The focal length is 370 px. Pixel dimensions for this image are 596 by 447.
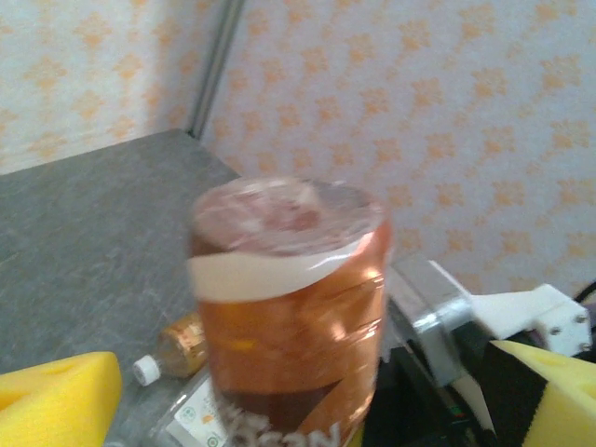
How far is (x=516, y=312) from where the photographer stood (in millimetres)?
126

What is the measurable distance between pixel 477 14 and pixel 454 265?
440mm

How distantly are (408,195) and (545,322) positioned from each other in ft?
2.017

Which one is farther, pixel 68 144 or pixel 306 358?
pixel 68 144

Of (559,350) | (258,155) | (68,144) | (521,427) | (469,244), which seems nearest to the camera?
(521,427)

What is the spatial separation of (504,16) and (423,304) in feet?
1.904

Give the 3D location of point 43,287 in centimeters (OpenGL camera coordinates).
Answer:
(-32.6, -8.2, -47.2)

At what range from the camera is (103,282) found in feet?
1.679

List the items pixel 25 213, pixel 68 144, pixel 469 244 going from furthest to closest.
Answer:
pixel 469 244, pixel 68 144, pixel 25 213

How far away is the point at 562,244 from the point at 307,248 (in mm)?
696

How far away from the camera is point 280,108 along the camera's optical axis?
0.771m

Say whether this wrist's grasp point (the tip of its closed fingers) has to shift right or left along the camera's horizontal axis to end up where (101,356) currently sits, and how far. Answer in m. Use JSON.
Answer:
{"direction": "left", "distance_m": 0.049}

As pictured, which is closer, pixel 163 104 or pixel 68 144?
pixel 68 144

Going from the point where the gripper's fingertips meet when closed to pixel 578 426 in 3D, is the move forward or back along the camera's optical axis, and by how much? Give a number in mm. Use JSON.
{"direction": "back", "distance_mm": 34}

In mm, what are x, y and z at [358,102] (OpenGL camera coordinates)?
(123, 228, -687)

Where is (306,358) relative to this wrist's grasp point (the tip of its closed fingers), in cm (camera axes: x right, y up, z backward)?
(0.2, 0.0, 0.0)

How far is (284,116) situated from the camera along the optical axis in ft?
2.544

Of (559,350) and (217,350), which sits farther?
(559,350)

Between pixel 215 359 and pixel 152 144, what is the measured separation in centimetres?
74.9

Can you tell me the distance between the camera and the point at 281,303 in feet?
0.289

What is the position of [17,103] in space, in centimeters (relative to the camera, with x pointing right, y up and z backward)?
(-39.2, 17.1, -51.5)

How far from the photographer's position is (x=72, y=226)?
55.2cm

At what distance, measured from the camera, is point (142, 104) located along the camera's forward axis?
718 mm

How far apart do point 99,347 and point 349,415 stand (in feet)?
1.440

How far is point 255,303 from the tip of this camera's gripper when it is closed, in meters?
0.019

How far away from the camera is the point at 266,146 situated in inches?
32.57

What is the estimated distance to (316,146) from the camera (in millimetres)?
767
